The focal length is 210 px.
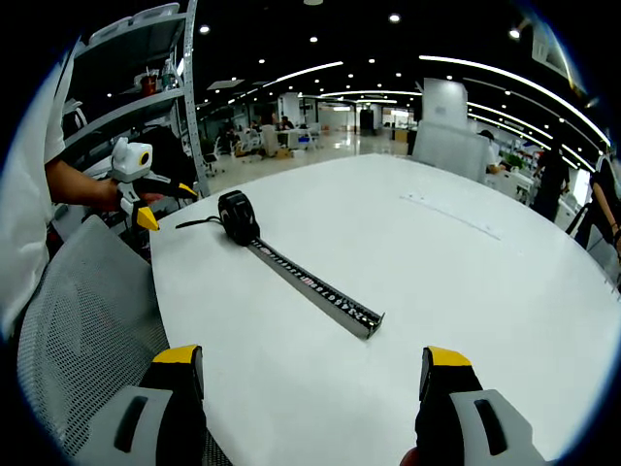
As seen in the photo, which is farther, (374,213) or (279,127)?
(279,127)

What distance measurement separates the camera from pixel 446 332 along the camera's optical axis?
183mm

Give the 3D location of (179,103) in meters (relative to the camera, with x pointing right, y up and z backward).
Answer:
(-0.918, 0.967, -0.923)

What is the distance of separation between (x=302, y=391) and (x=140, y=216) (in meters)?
0.317

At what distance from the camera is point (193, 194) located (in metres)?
0.334

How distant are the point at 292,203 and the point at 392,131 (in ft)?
19.927

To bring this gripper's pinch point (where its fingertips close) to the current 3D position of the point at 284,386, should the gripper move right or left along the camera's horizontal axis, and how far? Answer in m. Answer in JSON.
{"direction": "left", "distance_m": 0.030}

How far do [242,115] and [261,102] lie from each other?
27.26 inches

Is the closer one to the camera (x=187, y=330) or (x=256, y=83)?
(x=187, y=330)

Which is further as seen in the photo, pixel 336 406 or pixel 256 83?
pixel 256 83

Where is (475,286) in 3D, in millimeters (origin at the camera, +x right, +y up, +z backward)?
(241, -62, -231)

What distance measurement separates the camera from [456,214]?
1.371ft

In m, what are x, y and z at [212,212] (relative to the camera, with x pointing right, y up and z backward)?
(-0.258, 0.084, -0.474)

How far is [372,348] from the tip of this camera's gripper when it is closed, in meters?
0.087

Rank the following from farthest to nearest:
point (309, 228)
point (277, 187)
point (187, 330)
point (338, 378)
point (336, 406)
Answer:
point (277, 187) > point (309, 228) > point (187, 330) > point (338, 378) > point (336, 406)

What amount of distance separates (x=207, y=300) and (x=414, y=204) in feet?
1.563

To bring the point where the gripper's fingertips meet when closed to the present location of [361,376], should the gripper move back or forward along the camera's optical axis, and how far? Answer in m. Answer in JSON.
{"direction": "forward", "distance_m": 0.032}

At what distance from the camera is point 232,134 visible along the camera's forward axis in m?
4.691

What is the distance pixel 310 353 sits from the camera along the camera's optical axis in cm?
18.0

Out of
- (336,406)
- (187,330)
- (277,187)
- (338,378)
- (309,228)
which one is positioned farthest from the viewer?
(277,187)

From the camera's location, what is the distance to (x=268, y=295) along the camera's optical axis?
24.5 cm

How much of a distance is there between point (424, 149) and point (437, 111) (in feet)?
12.990

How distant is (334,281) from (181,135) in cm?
134.9

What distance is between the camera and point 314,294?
0.772 ft

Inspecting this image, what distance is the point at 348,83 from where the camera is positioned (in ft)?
15.275

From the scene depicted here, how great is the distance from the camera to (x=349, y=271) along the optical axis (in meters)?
0.276

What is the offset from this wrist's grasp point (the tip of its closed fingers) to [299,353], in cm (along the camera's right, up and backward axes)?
(-1.8, -4.4, -5.4)
